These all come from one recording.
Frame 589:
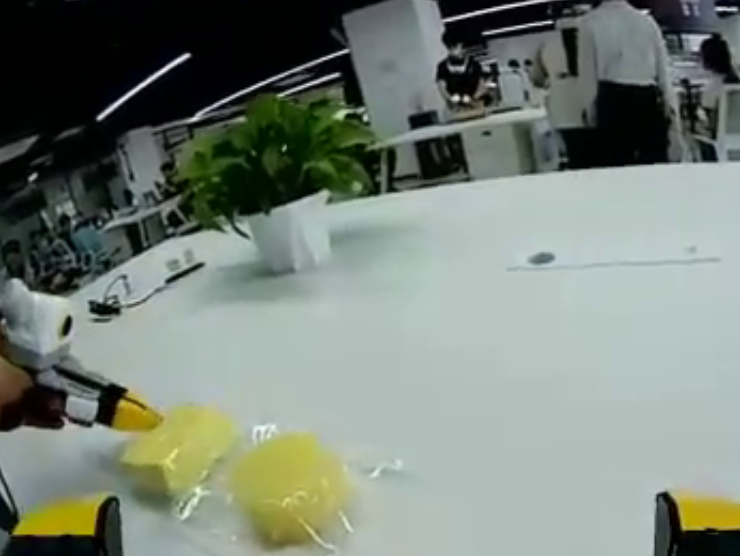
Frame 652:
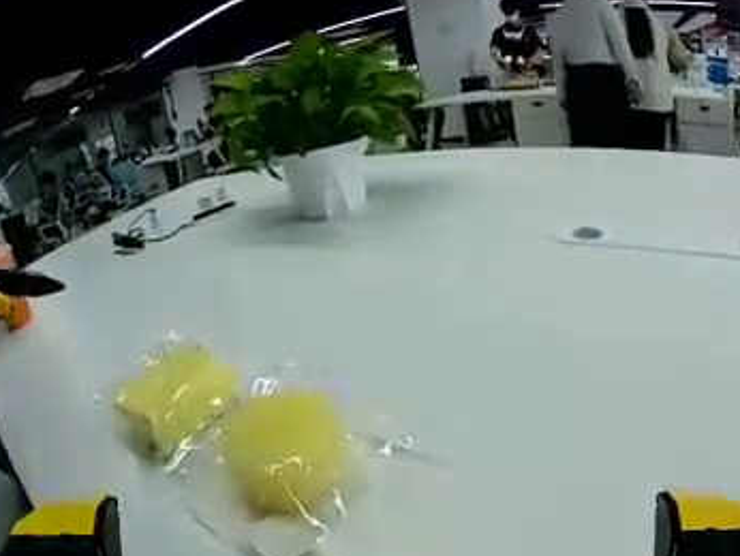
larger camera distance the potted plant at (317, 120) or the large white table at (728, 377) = The potted plant
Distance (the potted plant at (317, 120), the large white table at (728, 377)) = 65.7 cm
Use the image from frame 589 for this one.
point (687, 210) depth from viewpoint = 60.1 cm
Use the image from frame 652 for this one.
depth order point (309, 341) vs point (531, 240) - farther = Point (531, 240)
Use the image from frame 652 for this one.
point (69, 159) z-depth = 509.0 cm
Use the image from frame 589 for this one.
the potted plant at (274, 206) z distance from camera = 77.6 cm
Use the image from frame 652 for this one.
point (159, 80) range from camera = 572.0 cm
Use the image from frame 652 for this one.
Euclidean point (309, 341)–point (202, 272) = 34.0 cm
